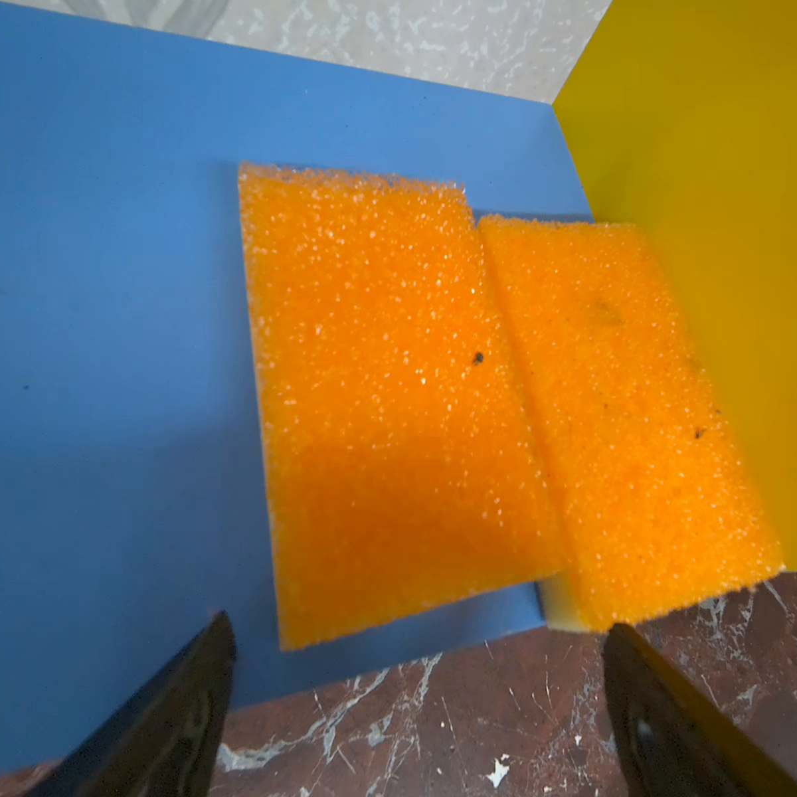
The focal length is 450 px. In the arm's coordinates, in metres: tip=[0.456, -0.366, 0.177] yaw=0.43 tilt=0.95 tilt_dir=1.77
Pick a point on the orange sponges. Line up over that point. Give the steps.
Orange sponges: at (388, 400)
Going straight down, the gripper lands at: (387, 651)
Gap right in the picture ~ -0.008 m
Gap up in the picture ~ 0.053 m
Picture right, in the arm's axes = (cos(yaw), sin(yaw)) = (cos(0.43), sin(0.43)) = (0.909, 0.417)
Picture up, in the arm's axes = (-sin(yaw), cos(yaw)) = (-0.417, 0.909)
Move = gap right * picture right + gap up * picture up = -0.008 * (0.909, 0.417) + 0.053 * (-0.417, 0.909) = (-0.029, 0.045) m
New position = tip + move = (0.456, -0.366) + (-0.029, 0.045) = (0.427, -0.321) m
Distance to move = sqrt((-0.029)**2 + 0.045**2) = 0.054 m
Lined up before moving (within 0.02 m)? 0.054 >= 0.02, so no
